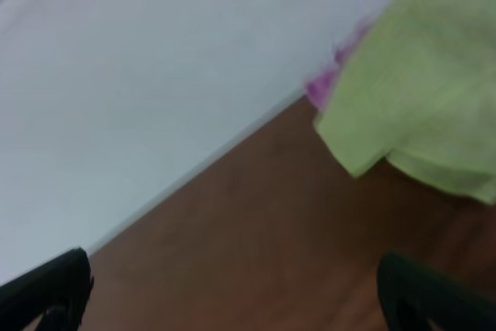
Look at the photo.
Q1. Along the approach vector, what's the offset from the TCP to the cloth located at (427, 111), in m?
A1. 0.212 m

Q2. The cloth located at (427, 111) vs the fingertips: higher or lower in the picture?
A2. Higher

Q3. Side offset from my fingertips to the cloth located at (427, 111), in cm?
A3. Right by 19.0 cm

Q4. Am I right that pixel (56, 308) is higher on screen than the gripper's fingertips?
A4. No

